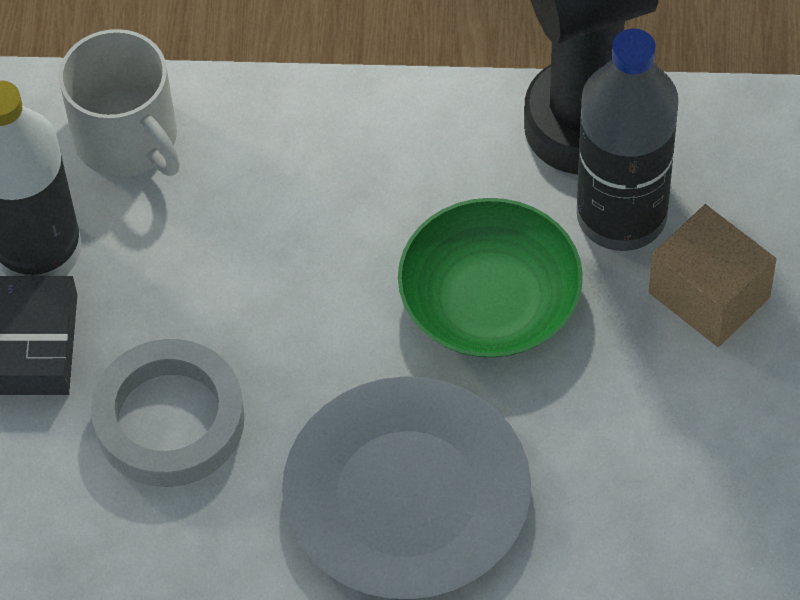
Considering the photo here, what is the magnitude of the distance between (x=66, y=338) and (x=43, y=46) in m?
1.112

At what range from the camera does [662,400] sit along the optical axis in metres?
2.109

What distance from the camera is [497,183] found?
2.208 m

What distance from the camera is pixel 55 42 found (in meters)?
3.176

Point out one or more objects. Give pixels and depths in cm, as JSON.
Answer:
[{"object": "plate", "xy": [406, 487], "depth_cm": 207.4}]

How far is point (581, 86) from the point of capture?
2138 mm

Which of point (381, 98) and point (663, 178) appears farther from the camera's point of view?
point (381, 98)

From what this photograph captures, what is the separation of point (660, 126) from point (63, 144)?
0.487 metres

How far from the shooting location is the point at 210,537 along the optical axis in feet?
6.767

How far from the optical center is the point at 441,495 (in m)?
2.070

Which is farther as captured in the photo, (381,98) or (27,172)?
(381,98)

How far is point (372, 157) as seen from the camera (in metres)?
2.224

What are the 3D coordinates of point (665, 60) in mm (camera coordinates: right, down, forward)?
(290, -261, 3141)

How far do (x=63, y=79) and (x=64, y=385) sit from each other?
238mm

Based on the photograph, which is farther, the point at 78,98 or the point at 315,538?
the point at 78,98

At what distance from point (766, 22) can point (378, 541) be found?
4.196 feet

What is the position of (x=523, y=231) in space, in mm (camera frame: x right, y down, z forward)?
(93, -52, 2168)

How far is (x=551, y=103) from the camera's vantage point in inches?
86.25
